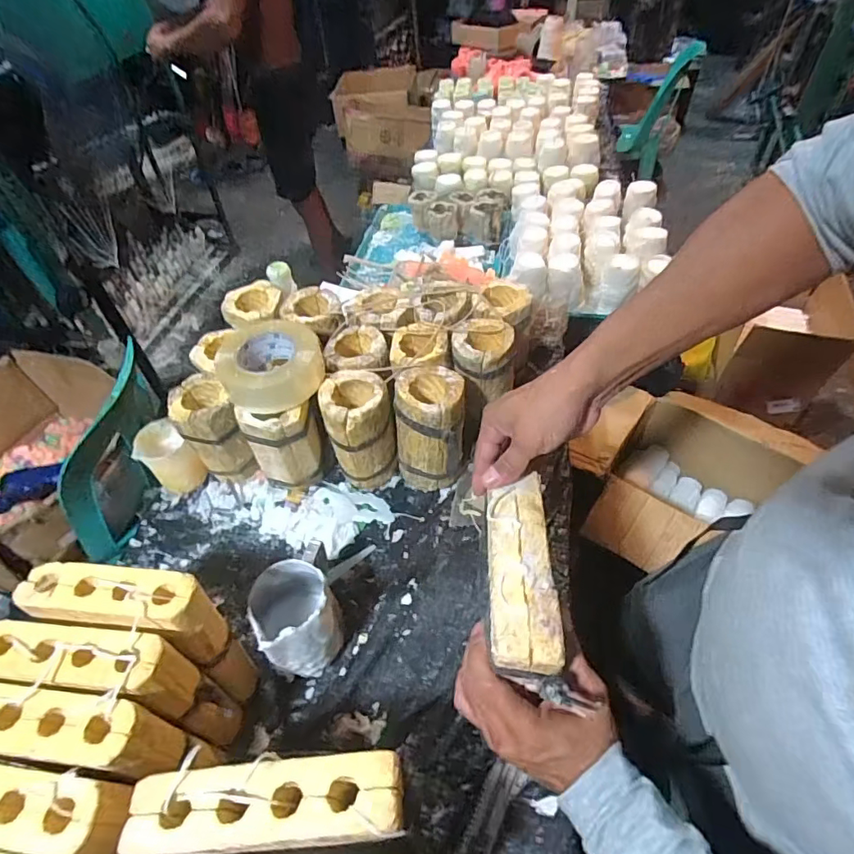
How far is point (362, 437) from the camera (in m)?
0.661
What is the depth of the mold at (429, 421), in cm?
69.6
